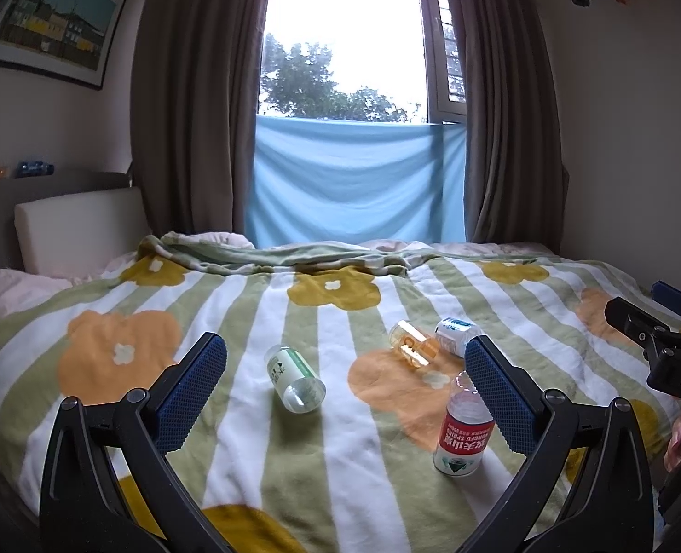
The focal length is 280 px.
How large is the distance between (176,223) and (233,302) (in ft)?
2.087

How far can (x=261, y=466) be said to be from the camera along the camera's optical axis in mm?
271

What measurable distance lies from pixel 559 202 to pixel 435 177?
715 mm

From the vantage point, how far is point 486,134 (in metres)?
1.060

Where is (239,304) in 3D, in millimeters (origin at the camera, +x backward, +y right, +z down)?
(-642, -241, 68)

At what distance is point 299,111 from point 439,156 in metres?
0.702

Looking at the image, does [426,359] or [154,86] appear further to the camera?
[154,86]

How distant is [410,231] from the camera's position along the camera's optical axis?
4.416 ft

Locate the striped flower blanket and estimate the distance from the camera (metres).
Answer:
(357, 437), 0.332 metres

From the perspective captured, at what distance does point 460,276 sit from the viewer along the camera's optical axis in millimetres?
772

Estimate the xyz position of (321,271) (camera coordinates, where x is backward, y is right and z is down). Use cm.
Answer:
(-84.9, -5.6, -1.6)

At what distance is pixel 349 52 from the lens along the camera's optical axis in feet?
3.294

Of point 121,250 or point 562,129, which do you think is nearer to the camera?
point 121,250

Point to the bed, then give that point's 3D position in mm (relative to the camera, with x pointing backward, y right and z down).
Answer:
[347,479], at (-266, 7, 234)

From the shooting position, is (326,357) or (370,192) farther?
(370,192)

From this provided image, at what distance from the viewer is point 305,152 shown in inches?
44.68

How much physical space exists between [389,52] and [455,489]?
1.528 m

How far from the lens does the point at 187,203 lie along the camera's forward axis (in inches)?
38.91

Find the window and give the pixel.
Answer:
(347, 42)

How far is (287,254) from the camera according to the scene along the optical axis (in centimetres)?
89.8
